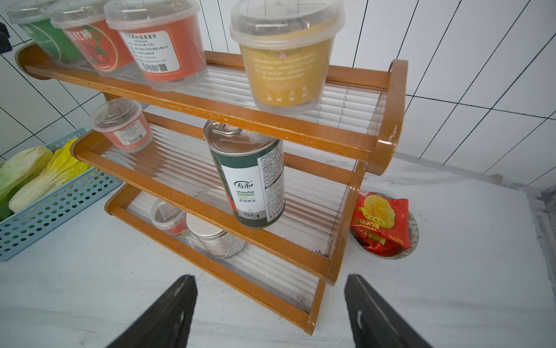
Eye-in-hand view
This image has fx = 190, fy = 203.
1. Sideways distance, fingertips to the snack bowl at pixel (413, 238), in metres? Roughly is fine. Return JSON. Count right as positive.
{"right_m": 0.24}
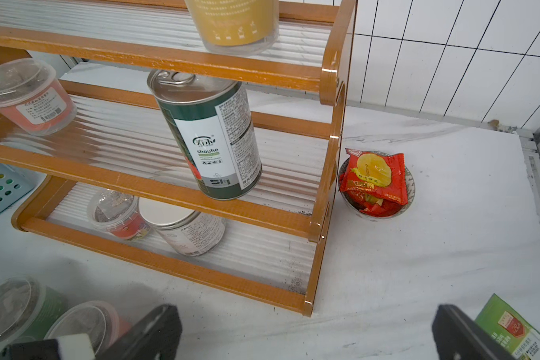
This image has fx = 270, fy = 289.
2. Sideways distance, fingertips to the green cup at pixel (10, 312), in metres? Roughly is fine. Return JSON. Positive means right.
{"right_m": -0.36}
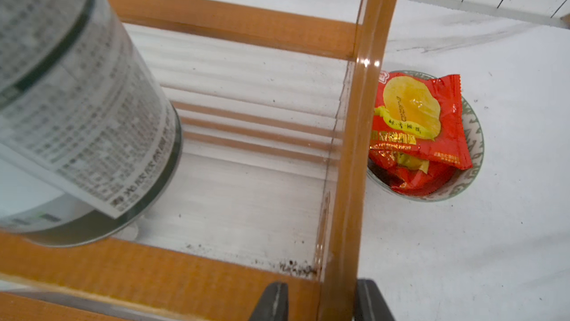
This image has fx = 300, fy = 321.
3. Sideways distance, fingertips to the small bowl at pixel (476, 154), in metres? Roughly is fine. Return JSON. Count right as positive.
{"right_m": 0.14}
